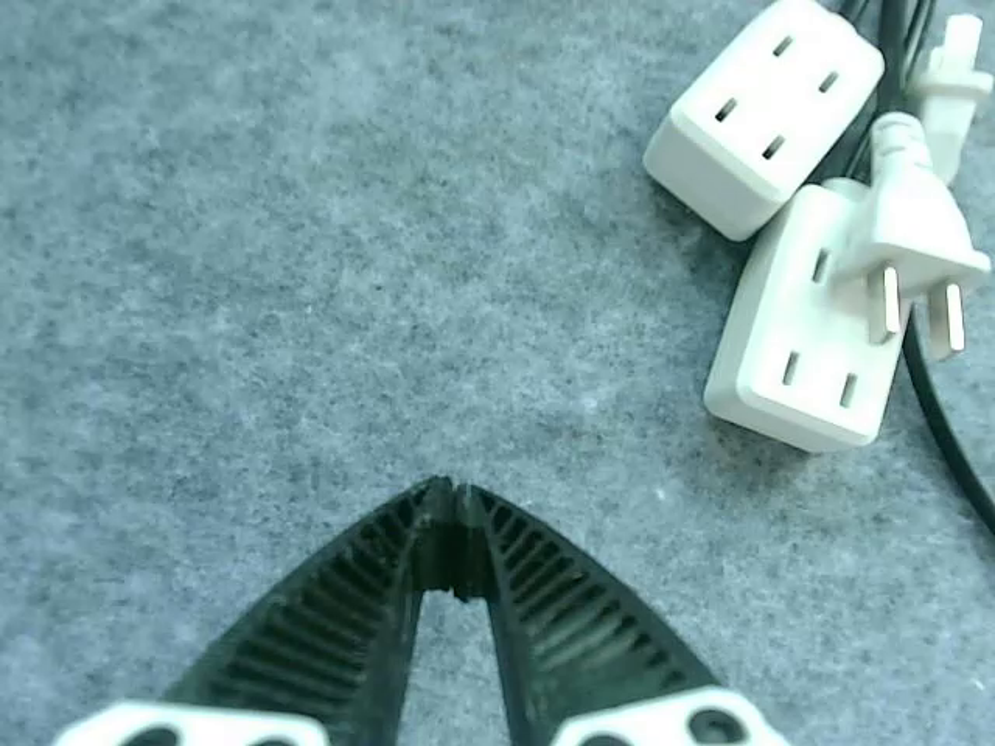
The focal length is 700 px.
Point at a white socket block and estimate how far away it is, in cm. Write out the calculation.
Pixel: (799, 373)
Endpoints: (781, 440), (864, 186)
Size in pixels = sqrt((864 - 781)^2 + (440 - 186)^2) = 267 px
Physical size: about 5.4 cm
Distance from the camera = focal length * physical size / size in pixels = 700 * 5.4 / 267 = 14.2 cm
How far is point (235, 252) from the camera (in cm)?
14.5
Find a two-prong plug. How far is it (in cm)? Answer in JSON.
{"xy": [910, 247], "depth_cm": 12.1}
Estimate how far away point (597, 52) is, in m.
0.158
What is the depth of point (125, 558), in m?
0.133
